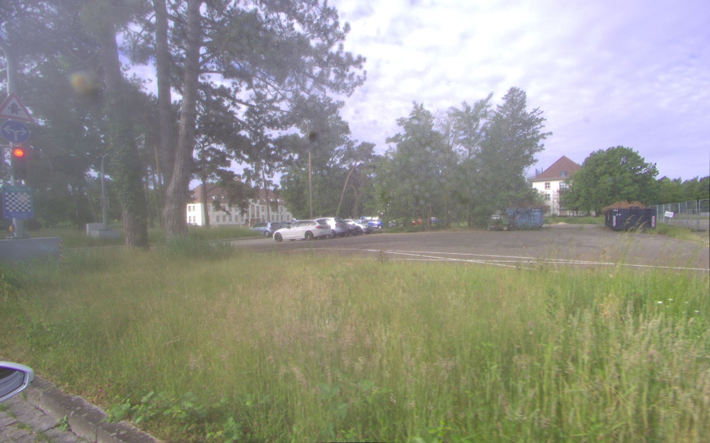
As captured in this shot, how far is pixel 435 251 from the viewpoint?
12613 millimetres

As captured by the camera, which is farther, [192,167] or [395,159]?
[395,159]

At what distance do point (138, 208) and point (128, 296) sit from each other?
26.6 ft

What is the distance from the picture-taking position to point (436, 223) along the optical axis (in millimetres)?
32317

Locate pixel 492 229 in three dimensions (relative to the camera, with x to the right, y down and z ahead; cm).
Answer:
(1067, 5, 2821)

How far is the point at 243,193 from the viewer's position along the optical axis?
40950 mm

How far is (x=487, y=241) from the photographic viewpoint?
17.1 metres

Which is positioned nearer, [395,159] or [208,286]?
[208,286]

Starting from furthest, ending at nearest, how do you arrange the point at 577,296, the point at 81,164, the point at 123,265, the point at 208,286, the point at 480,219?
the point at 81,164 → the point at 480,219 → the point at 123,265 → the point at 208,286 → the point at 577,296

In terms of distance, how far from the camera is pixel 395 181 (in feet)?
99.0

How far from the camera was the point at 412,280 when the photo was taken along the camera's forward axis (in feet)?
18.3

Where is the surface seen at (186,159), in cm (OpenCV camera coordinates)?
(-608, -238, 1310)

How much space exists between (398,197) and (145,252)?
24.0m

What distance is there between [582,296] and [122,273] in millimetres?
9075

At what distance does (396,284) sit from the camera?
582 centimetres

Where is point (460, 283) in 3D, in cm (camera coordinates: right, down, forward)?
(149, 75, 512)

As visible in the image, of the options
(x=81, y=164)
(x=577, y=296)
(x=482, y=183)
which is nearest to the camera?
(x=577, y=296)

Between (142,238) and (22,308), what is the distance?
7.66 m

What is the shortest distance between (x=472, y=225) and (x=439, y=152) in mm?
7169

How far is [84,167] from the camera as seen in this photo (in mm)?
37962

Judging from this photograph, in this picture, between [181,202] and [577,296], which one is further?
[181,202]

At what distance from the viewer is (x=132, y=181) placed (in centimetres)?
1249

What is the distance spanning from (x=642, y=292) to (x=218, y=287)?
20.0ft
